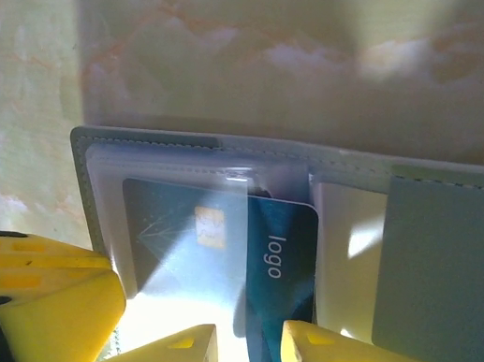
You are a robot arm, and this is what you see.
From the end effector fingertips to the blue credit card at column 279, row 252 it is 2.6 cm.
